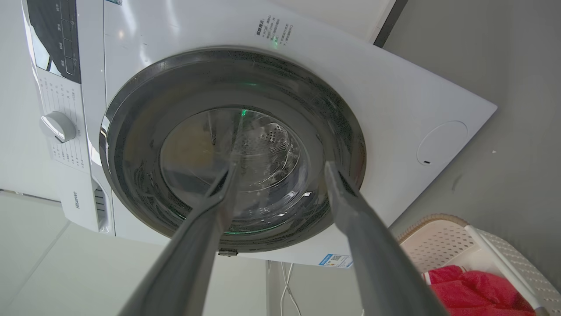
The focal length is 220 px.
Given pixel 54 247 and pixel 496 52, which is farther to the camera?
pixel 54 247

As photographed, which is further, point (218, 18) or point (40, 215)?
point (40, 215)

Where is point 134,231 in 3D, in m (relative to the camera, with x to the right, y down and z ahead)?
(-0.356, 0.189, 0.532)

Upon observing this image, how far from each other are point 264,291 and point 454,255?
4.236ft

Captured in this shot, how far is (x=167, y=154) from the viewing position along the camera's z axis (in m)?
0.420

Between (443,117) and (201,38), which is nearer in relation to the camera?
(201,38)

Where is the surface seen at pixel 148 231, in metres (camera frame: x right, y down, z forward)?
(-0.320, 0.185, 0.531)

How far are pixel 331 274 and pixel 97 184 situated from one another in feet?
2.651

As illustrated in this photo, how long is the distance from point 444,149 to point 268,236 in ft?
1.504

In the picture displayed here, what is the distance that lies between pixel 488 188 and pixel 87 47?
77.1 centimetres

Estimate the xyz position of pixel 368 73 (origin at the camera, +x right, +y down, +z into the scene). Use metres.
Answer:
(0.152, -0.139, 0.364)

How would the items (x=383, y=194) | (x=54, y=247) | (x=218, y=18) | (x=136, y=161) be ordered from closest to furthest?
(x=218, y=18) → (x=136, y=161) → (x=383, y=194) → (x=54, y=247)

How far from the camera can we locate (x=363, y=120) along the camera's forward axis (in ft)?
1.349

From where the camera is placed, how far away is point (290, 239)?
21.36 inches

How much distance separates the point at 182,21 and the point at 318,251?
0.626 metres

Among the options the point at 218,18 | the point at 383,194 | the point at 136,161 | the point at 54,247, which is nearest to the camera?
the point at 218,18

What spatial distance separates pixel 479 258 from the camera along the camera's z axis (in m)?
0.401

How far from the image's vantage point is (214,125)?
1.366 ft

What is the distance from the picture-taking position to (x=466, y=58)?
520 mm

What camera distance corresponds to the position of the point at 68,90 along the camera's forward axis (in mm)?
378

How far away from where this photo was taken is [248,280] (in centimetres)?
144.1

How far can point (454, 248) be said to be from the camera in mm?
424

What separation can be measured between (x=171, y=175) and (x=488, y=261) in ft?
2.113
